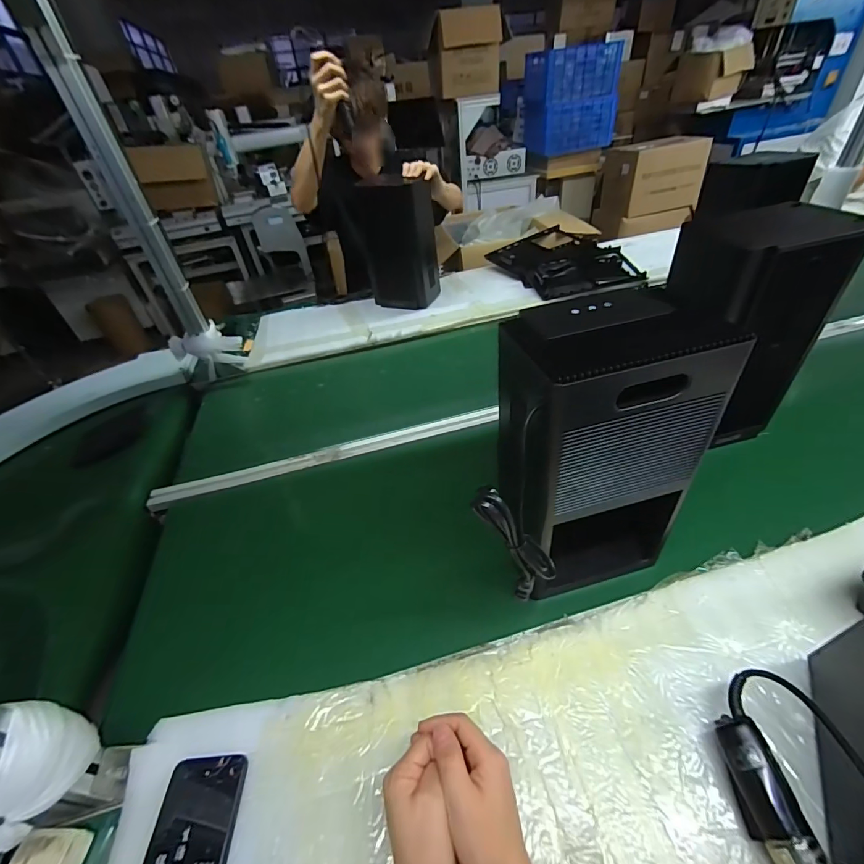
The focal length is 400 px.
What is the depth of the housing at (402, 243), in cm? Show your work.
Opposite edges: (390, 176), (405, 309)
True size ≈ 41.0 cm
Size in the image = sqrt((405 - 390)^2 + (309 - 176)^2) = 134 px
Depth = focal length * true size / size in the image = 400 * 41.0 / 134 = 122.4 cm
